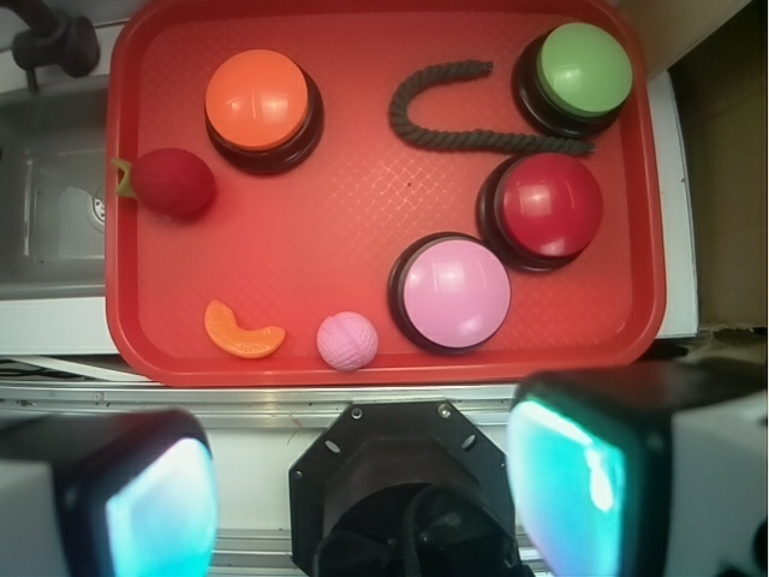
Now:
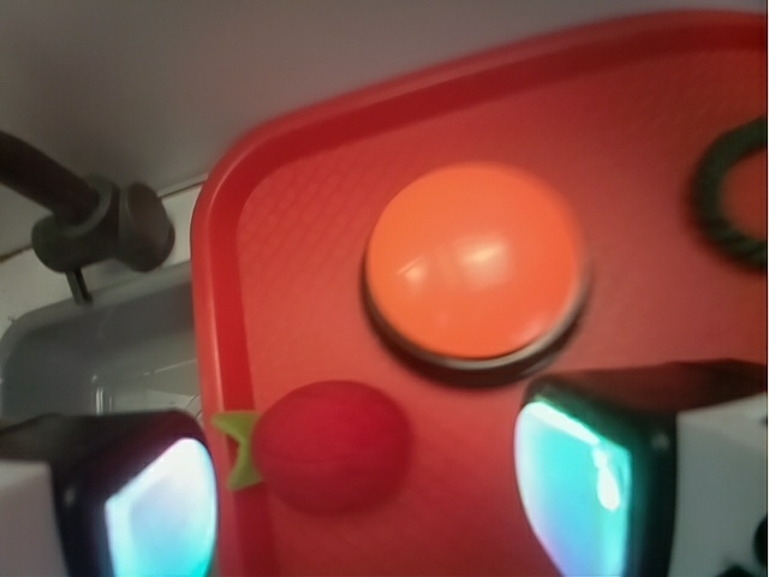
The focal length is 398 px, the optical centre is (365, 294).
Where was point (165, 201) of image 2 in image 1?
[97, 30]
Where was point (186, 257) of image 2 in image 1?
[106, 72]
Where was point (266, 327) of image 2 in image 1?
[151, 123]
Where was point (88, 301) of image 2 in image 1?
[36, 91]
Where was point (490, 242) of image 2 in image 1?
[267, 93]
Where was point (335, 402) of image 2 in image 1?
[176, 155]
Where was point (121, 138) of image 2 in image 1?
out of view
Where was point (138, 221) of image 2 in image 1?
[79, 42]
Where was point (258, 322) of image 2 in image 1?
[147, 120]
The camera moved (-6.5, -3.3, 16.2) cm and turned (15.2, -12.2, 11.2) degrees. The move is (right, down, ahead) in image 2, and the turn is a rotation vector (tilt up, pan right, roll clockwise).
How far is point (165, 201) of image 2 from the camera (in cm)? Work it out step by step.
Same point in image 1: (97, 30)
Lens distortion: too large to triangulate
Depth ≈ 22.7 cm
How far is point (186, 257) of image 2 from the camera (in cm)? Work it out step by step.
Same point in image 1: (106, 72)
Lens distortion: too large to triangulate
Depth ≈ 21.3 cm
